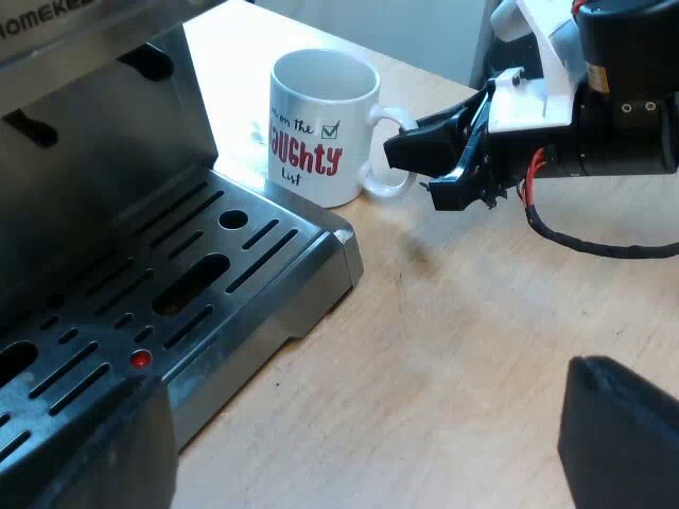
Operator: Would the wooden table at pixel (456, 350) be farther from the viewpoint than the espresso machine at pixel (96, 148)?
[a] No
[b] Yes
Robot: b
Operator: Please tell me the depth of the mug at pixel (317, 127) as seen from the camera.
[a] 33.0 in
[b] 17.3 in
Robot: b
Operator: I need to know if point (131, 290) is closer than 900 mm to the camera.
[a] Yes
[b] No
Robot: a
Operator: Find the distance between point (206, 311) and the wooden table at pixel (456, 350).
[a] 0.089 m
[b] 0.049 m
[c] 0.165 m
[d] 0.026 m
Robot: c
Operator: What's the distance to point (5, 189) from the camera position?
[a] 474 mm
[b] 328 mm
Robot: b
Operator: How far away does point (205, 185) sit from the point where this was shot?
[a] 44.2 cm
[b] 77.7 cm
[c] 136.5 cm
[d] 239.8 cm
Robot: a
